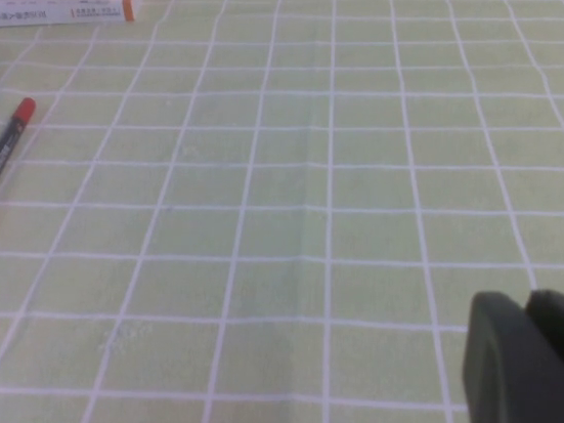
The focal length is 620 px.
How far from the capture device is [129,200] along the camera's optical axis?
0.350 meters

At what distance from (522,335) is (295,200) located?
0.253 m

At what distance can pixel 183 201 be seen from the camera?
1.139 feet

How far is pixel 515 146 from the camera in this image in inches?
14.82

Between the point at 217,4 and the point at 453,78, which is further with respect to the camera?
the point at 217,4

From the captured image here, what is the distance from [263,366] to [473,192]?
0.526ft

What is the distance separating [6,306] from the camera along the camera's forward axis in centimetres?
29.3

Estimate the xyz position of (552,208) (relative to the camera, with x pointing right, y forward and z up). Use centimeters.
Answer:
(14.4, 33.3, 0.2)

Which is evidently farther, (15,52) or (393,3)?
(393,3)

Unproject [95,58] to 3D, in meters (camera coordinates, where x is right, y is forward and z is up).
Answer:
(-0.142, 0.478, 0.117)

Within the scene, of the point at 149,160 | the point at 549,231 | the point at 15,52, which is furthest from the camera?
the point at 15,52

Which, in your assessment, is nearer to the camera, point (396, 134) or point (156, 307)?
point (156, 307)

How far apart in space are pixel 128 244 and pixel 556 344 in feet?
0.853

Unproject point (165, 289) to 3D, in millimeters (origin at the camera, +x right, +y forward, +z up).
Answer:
(-56, 298, -38)

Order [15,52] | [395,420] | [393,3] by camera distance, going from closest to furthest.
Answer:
[395,420]
[15,52]
[393,3]

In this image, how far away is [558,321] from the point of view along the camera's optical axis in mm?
100

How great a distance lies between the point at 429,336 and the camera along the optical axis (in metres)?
0.271

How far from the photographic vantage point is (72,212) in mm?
344

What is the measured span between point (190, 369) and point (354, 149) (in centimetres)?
17.8

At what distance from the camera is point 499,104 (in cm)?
41.2

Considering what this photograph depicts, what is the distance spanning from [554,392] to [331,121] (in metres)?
0.336

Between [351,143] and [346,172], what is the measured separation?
0.030m

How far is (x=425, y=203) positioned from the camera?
1.111 feet
